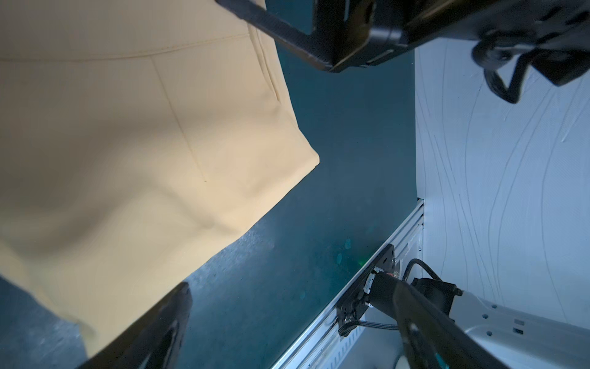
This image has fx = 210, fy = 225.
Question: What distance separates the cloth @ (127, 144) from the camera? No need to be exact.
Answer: 6 in.

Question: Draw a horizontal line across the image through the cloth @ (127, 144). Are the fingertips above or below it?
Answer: Below.

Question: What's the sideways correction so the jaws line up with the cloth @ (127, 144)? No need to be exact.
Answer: Left by 4 in.

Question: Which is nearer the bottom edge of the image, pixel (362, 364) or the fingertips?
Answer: Pixel (362, 364).

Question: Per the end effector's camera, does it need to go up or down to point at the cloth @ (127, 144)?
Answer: Up.

